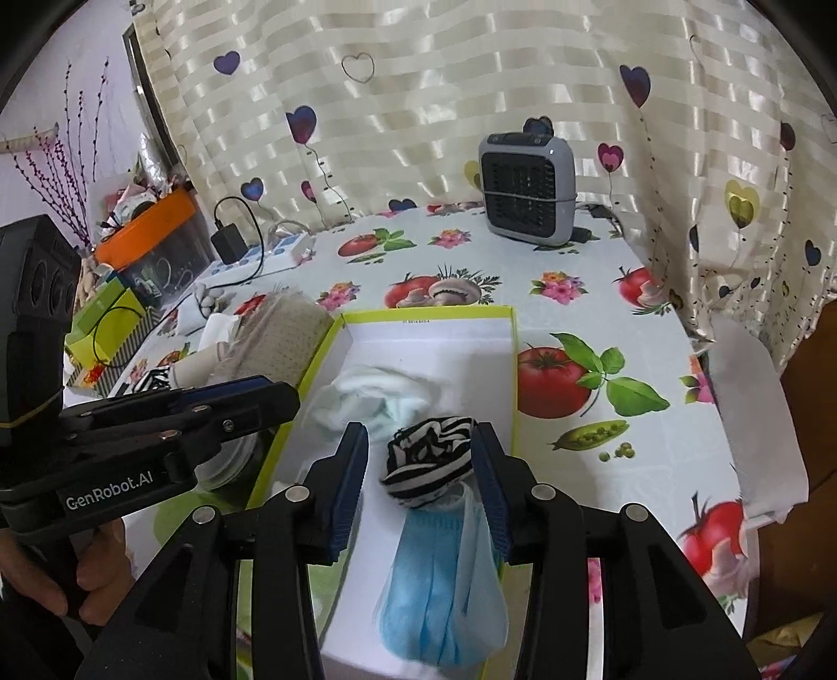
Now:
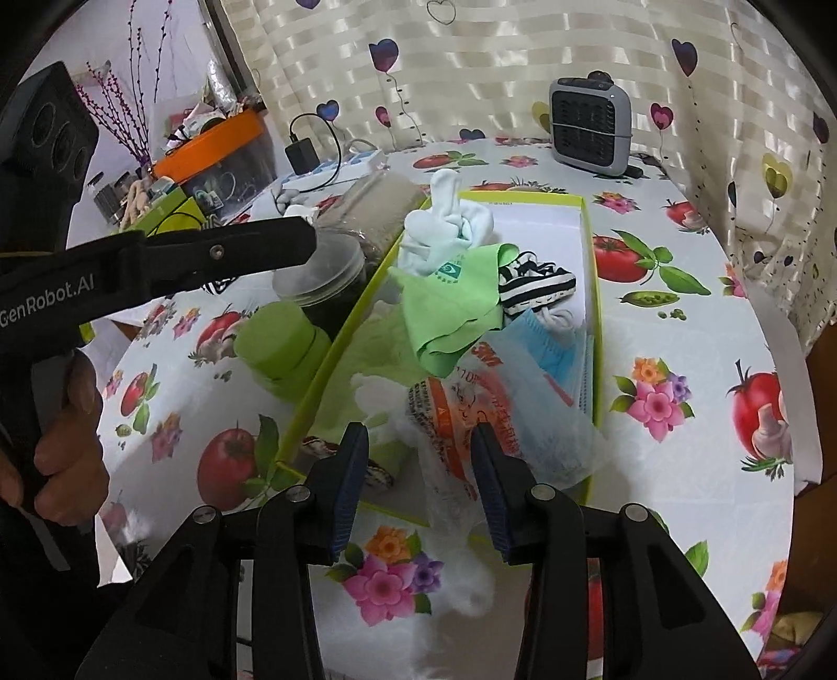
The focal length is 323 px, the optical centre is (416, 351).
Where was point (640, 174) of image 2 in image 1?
[588, 236]
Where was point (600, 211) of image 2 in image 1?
[539, 305]
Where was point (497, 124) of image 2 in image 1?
[427, 191]
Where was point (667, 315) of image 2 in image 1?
[611, 455]
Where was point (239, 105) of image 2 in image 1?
[168, 185]
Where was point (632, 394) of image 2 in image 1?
hidden
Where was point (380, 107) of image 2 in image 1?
[305, 182]
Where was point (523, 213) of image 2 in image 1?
[444, 330]
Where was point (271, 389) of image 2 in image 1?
hidden
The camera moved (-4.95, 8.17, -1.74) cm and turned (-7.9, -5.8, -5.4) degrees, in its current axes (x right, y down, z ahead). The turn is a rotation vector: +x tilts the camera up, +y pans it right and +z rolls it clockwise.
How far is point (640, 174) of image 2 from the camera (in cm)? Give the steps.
Match in image 1: (588, 236)
Lens distortion: too large to triangulate
Estimated depth ≈ 31.8 cm
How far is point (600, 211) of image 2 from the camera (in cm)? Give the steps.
Match in image 1: (539, 305)
Lens distortion: too large to triangulate
Estimated depth ≈ 27.8 cm
